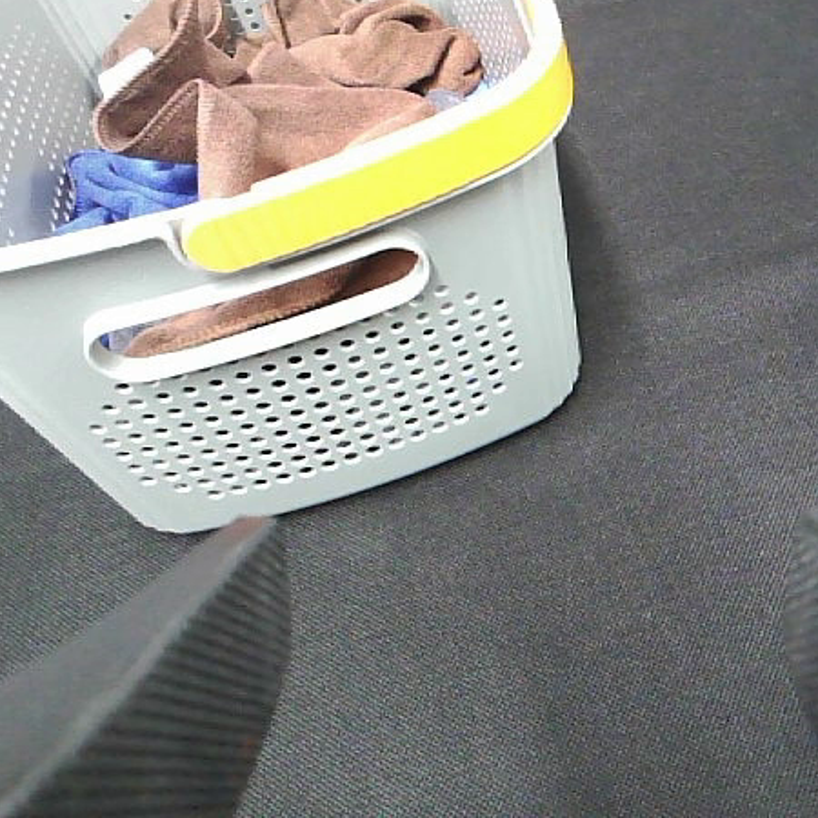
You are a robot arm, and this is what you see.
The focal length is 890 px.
how far forward must the claw go to be level with the grey perforated basket at (339, 400)
A) 387 millimetres B) 147 millimetres C) 239 millimetres D) 628 millimetres
C)

Relative to the hand, does the grey perforated basket at (339, 400) fall on the left or right?
A) right B) left
B)

Is the towel at (231, 120) positioned to the left or right of the gripper in this frame?
A) right B) left
B)

How much up or down, in gripper terms, separates the jaws' aim from the towel at (231, 120)?
A) down 22 millimetres B) up 22 millimetres
B)

Is the blue cloth at (119, 182) positioned less than 200 millimetres from the arm's fingertips?
A) No B) Yes
A)

How far ahead of the fingertips, along the gripper's axis, is the towel at (231, 120)?
A) 439 millimetres B) 307 millimetres
B)

